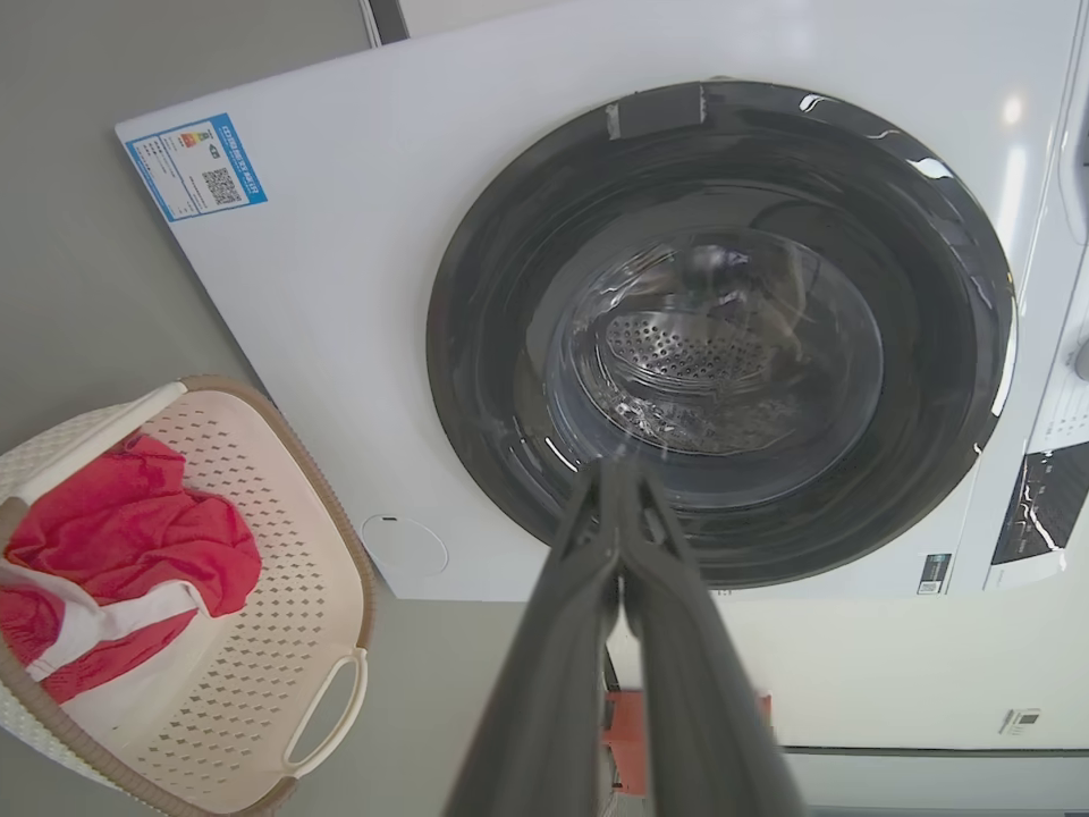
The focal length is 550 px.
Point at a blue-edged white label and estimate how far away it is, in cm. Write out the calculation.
Pixel: (191, 160)
Edges: (182, 126), (208, 213)
Span in the image = √((208 − 182)² + (213 − 126)²) = 91 px
Real span ≈ 6.8 cm
Distance from the camera = focal length × real span ÷ span in the image = 550 × 6.8 ÷ 91 = 41.1 cm
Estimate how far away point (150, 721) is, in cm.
41.8
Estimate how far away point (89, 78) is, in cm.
43.5
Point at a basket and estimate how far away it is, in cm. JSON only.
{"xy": [180, 735], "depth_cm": 42.4}
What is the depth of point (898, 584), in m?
0.60
